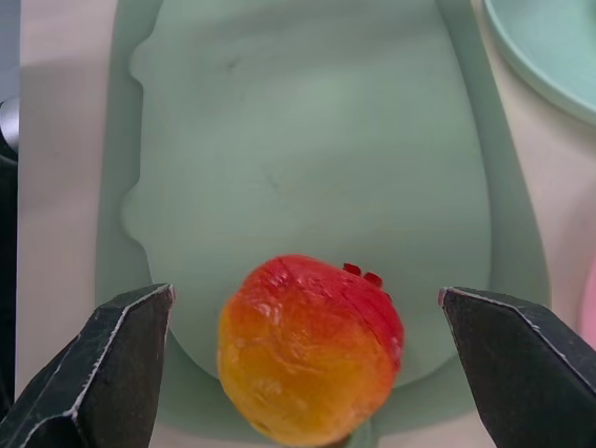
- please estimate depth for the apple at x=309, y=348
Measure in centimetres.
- 12.8 cm
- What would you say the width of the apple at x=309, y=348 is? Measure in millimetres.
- 62 mm
